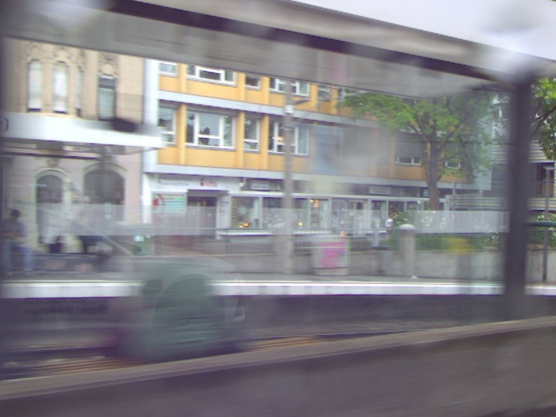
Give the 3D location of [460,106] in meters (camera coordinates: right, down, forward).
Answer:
(1.43, -0.77, 4.85)

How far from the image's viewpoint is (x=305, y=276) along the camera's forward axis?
48.1ft

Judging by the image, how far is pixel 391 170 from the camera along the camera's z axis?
40.4m

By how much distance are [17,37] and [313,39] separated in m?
1.68

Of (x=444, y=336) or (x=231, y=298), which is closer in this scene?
(x=231, y=298)

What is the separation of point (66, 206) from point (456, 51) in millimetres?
3085

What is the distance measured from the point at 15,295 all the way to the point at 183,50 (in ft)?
7.96

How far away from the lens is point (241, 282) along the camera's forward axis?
504 inches

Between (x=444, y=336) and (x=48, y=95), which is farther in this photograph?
(x=444, y=336)

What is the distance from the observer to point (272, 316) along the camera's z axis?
1406 cm

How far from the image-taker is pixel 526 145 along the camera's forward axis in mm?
4689

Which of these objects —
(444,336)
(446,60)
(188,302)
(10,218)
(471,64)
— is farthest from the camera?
(444,336)

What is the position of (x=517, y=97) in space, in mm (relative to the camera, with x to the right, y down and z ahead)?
(1801, -804, 4680)

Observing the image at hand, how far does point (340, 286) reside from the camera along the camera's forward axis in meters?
14.4

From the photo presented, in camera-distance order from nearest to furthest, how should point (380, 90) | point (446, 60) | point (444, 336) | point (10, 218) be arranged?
point (10, 218), point (446, 60), point (380, 90), point (444, 336)

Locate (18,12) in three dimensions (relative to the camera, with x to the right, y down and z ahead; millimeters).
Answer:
(-1223, -885, 2807)

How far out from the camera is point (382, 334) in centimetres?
1403

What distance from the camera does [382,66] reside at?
13.1ft

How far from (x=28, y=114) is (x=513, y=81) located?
11.6 ft

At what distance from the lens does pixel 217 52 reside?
4.71m

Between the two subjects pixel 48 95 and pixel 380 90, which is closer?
pixel 48 95

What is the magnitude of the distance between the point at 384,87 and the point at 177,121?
81.5 feet

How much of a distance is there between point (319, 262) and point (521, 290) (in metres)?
12.2
